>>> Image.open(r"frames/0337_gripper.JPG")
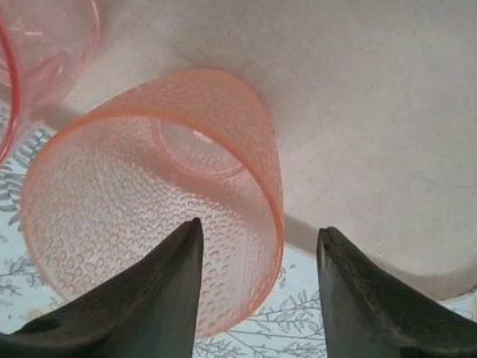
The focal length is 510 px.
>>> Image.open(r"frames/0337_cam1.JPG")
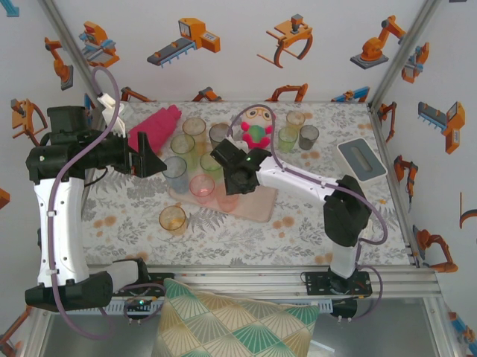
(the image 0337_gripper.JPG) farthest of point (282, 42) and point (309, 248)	Point (309, 248)
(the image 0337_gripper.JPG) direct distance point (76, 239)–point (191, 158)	8.3 cm
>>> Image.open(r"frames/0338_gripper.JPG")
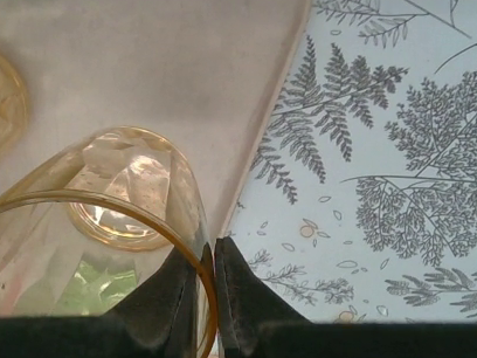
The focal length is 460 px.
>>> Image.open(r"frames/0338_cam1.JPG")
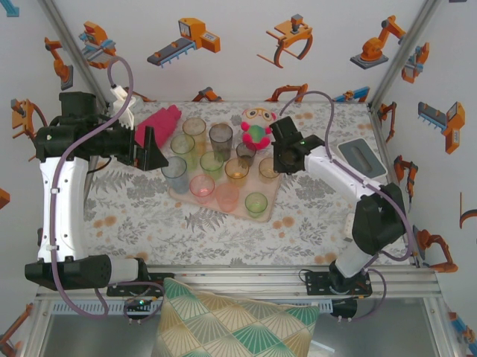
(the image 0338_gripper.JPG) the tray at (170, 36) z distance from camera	23.1 cm
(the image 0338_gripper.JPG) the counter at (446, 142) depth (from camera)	24.7 cm
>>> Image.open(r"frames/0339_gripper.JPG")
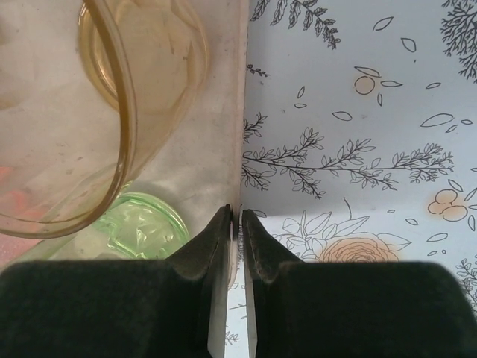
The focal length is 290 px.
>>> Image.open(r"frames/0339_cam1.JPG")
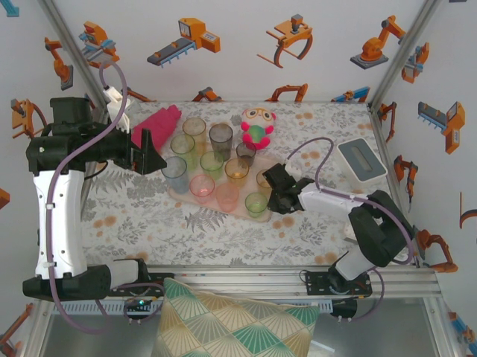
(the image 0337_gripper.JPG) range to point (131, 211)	19.6 cm
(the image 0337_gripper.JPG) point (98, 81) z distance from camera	23.1 cm
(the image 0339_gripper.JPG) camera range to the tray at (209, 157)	13.9 cm
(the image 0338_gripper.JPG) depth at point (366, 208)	26.0 cm
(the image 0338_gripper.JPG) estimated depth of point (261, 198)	25.9 cm
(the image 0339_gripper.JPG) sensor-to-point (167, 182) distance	15.1 cm
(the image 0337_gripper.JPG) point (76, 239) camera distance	16.7 cm
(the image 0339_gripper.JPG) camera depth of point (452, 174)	12.2 cm
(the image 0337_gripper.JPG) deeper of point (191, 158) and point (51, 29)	Point (191, 158)
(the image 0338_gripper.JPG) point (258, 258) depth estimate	27.1 cm
